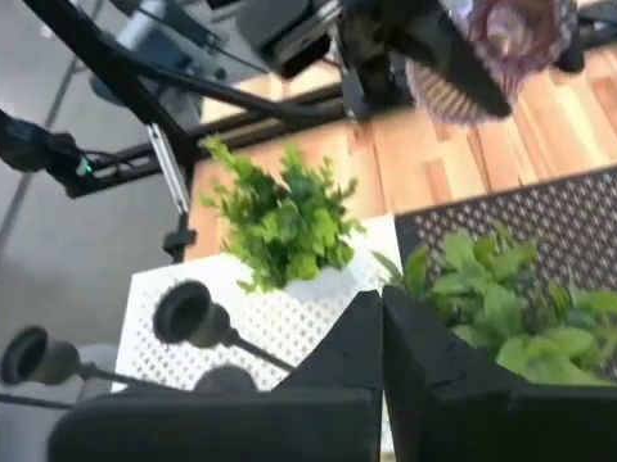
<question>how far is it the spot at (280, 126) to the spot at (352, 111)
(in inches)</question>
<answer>5.2 in</answer>
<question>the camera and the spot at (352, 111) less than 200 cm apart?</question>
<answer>yes</answer>
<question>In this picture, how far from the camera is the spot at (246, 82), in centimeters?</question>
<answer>85.3 cm</answer>
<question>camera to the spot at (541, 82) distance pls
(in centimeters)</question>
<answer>60.2 cm</answer>
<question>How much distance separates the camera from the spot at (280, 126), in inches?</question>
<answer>29.1 in</answer>
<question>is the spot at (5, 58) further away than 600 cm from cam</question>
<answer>no</answer>
